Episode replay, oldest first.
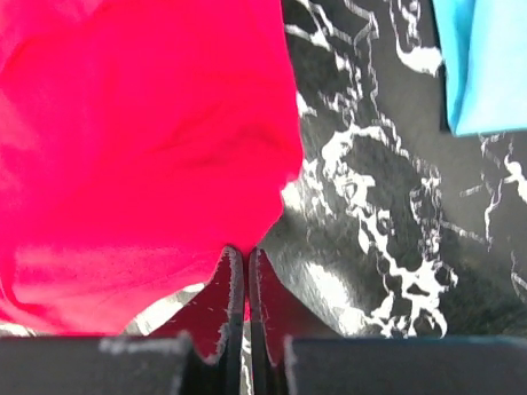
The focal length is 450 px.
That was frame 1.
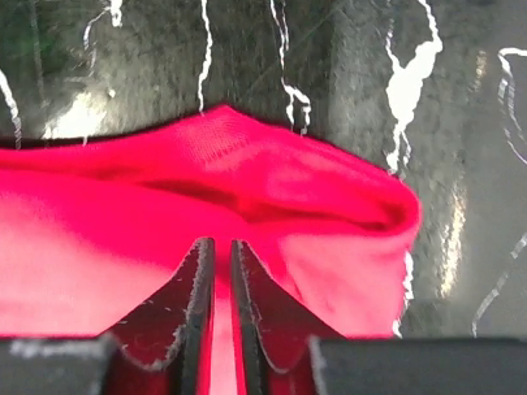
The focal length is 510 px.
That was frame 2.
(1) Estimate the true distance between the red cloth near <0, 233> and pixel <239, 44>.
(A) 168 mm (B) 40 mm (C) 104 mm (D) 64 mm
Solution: (C) 104 mm
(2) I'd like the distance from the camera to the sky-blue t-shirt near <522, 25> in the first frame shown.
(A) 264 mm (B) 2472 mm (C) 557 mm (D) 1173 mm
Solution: (A) 264 mm
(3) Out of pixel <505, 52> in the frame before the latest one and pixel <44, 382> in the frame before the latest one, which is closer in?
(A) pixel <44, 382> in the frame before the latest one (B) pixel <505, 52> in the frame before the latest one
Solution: (A) pixel <44, 382> in the frame before the latest one
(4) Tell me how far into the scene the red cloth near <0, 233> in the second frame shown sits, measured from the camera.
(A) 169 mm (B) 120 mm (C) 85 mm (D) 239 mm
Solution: (A) 169 mm
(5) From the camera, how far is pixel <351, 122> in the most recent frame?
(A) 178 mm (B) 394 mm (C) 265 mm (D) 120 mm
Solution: (A) 178 mm
